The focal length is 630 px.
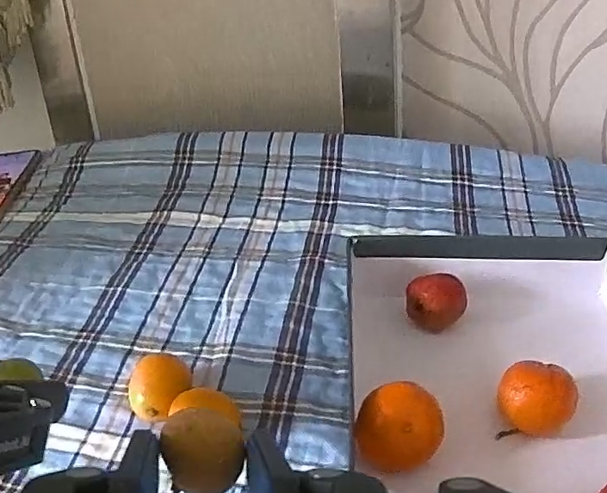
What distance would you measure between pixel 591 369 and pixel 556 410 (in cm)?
6.9

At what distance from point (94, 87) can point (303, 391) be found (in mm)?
485

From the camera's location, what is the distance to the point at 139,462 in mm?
103

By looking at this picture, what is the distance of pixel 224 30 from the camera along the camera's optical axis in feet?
2.02

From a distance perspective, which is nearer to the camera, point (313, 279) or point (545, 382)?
point (545, 382)

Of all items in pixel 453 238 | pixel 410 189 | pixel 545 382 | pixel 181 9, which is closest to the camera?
pixel 545 382

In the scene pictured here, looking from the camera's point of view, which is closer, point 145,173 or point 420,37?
point 145,173

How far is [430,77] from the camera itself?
65.5cm

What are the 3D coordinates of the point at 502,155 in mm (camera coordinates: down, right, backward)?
(-78, 170, -523)

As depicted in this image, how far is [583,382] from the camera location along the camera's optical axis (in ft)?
1.05

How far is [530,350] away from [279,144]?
0.937 feet

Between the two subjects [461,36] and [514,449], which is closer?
[514,449]

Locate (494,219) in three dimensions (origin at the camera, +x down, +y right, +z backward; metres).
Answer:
(-0.021, 0.145, -0.471)

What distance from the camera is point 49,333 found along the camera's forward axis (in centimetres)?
37.9

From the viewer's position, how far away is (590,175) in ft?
1.66

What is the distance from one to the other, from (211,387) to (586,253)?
0.24 m

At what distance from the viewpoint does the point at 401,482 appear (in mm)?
273

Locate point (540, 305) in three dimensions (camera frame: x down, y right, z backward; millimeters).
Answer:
(34, 146, -374)

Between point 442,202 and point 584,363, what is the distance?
19.3 cm

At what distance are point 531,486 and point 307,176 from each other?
12.46 inches

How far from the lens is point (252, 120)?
2.171 ft

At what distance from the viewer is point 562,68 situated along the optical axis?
0.62 m

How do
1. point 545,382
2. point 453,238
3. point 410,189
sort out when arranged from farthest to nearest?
1. point 410,189
2. point 453,238
3. point 545,382
